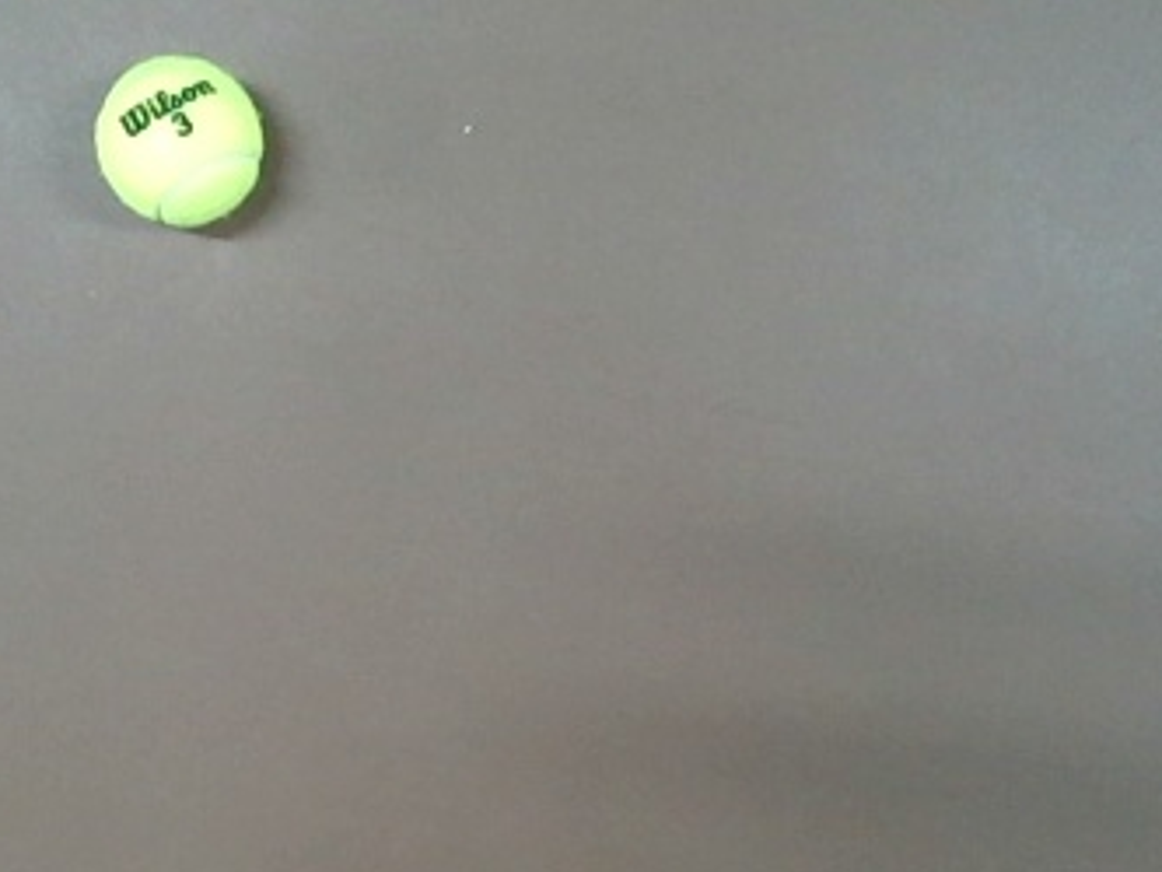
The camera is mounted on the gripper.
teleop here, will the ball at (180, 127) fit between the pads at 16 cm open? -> yes
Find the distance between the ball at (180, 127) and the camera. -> 54.3 cm
